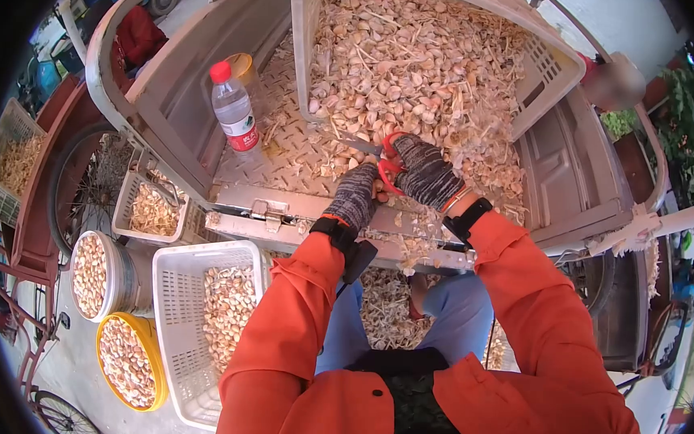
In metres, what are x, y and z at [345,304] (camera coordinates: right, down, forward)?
(-0.004, 0.169, 0.457)

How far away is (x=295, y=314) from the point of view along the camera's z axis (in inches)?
9.99

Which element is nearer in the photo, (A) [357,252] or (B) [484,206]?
(B) [484,206]

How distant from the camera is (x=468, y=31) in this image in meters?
0.430

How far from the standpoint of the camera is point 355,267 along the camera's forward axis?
1.177ft

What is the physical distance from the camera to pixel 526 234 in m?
0.266

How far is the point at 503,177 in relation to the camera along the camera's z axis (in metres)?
0.517

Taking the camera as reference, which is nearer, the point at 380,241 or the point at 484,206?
the point at 484,206

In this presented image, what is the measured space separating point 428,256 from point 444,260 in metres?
0.036

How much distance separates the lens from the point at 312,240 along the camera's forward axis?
322mm

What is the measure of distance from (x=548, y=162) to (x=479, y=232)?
388 mm

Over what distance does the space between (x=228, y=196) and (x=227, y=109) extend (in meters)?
0.181

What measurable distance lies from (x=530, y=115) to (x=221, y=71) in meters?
0.636

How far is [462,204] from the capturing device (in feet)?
1.046

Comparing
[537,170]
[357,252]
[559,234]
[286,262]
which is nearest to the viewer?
[286,262]

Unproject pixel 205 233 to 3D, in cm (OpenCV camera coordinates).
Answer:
(-53.7, 5.9, 82.7)

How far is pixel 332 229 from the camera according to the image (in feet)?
1.068

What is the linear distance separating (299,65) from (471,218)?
1.205 ft

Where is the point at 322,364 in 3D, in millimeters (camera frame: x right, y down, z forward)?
(-50, 274, 403)

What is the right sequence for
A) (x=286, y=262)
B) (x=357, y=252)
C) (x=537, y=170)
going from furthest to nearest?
(x=537, y=170) > (x=357, y=252) > (x=286, y=262)

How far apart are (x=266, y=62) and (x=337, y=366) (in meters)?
0.766

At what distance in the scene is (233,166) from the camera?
0.480m

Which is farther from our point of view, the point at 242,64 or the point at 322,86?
the point at 322,86
